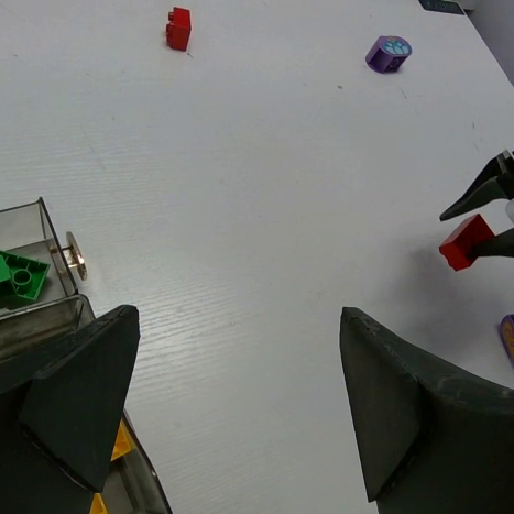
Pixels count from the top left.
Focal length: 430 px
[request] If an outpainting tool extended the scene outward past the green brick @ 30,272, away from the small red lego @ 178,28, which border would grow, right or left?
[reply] left
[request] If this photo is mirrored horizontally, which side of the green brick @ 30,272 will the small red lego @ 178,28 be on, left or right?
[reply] left
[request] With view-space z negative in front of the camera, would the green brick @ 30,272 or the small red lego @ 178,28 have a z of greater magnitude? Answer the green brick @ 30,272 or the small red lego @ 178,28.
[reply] the small red lego
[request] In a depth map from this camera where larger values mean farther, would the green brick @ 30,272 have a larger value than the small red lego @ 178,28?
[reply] no
